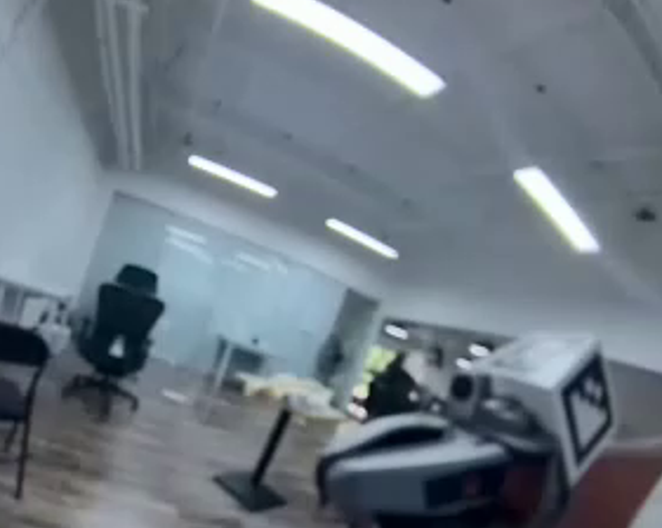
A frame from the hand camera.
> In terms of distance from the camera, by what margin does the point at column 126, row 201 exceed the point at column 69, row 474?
around 3.61m
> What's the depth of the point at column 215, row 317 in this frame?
around 5.29m
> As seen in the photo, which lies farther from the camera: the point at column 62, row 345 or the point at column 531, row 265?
the point at column 531, row 265
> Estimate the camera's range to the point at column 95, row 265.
around 4.52m
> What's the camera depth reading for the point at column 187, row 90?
around 4.53m
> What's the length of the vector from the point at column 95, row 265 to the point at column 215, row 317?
around 2.03m
